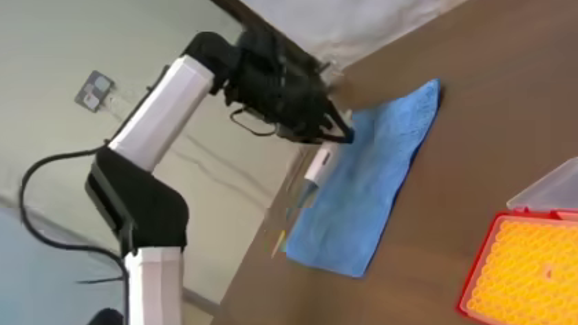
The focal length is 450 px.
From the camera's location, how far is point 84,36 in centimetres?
175.8

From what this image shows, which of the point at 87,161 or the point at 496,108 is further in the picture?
the point at 87,161

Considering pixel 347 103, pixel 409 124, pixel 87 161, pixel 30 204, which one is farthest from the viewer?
pixel 87 161

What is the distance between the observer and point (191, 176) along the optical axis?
1.863 metres

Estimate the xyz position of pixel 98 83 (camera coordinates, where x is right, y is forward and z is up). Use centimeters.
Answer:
(-73.8, 175.2, 30.4)

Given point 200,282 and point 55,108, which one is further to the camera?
point 200,282

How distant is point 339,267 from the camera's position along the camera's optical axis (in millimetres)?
629

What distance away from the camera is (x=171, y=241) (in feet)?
1.661

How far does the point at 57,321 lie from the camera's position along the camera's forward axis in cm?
143.2

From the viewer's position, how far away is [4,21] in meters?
1.650

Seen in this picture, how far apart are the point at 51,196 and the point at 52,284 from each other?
325 mm

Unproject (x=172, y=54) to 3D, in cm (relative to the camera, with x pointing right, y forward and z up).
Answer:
(-48.1, 188.8, 44.4)

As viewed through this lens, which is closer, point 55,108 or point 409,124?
point 409,124

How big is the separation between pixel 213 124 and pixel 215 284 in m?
0.672

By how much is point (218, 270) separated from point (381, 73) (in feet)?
4.058

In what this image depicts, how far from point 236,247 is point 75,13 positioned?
111.9 cm

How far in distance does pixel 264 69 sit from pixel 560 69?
38.6cm

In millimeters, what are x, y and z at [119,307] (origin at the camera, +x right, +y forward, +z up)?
(-592, 1523, -505)

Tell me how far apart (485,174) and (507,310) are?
0.694ft

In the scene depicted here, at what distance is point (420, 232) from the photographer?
1.702ft

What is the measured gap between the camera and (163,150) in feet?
1.867

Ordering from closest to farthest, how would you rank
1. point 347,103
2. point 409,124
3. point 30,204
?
point 409,124, point 347,103, point 30,204

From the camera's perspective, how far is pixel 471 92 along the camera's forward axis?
1.920 ft
